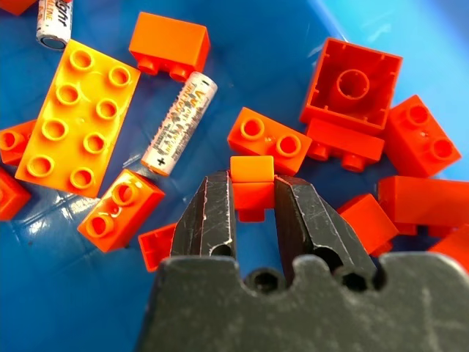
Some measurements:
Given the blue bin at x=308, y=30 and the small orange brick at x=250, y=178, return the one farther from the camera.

the blue bin

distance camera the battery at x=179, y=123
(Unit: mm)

roughly 125 mm

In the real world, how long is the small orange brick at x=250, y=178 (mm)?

roughly 16 mm

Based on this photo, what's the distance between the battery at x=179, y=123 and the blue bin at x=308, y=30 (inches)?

roughly 3.0 in

